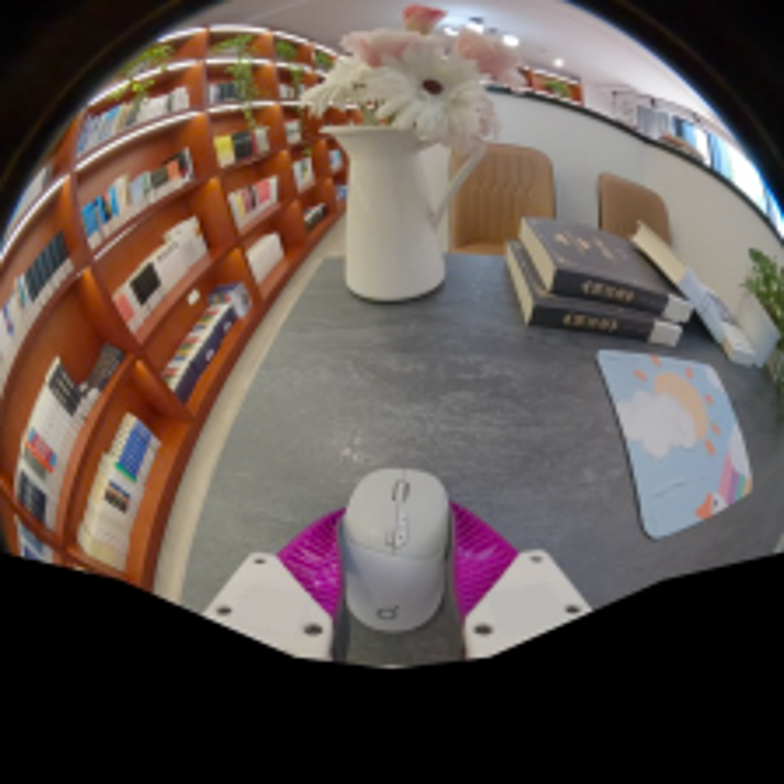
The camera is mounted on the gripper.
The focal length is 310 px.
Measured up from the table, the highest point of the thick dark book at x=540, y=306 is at 33 mm.
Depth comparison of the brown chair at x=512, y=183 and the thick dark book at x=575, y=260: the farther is the brown chair.
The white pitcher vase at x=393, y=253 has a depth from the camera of 309 mm.
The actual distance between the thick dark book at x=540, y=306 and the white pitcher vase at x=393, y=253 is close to 166 mm.
